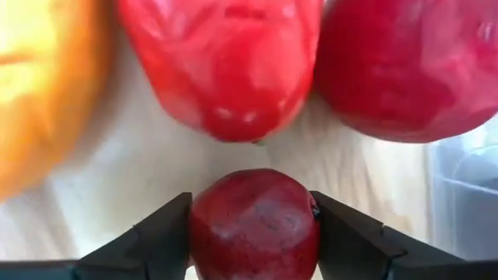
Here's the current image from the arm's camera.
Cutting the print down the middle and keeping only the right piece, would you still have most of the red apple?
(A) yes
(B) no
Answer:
A
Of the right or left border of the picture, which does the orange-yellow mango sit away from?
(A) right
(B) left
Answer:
A
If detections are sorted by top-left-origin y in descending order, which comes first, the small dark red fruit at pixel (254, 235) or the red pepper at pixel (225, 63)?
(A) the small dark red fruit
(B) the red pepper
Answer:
A
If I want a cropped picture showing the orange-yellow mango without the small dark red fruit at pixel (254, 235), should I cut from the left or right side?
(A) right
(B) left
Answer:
A
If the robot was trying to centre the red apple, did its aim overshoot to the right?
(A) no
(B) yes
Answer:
A
